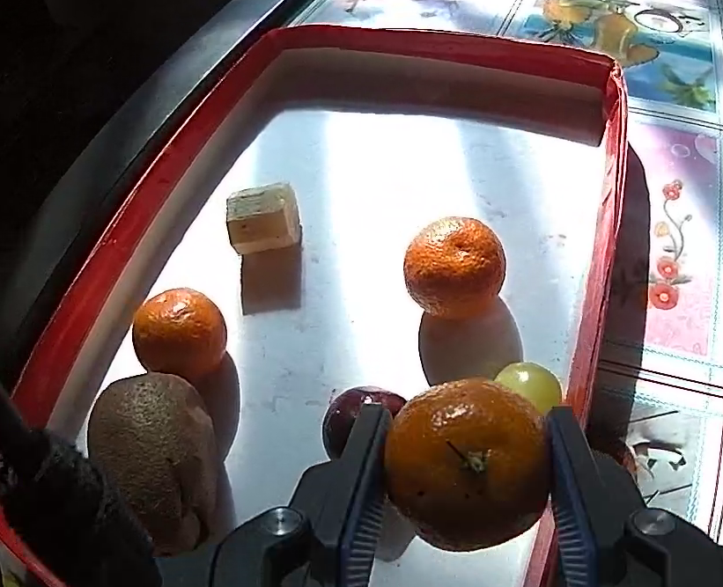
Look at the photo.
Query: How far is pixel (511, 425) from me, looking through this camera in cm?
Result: 9.9 cm, roughly.
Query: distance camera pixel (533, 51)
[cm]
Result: The camera is 23.9 cm from pixel (533, 51).
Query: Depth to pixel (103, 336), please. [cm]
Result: That's 22.7 cm.
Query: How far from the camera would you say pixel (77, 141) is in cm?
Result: About 136.6 cm.
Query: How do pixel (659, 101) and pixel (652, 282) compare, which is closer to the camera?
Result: Pixel (652, 282), by the look of it.
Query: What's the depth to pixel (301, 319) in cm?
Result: Pixel (301, 319) sits about 21.2 cm away.
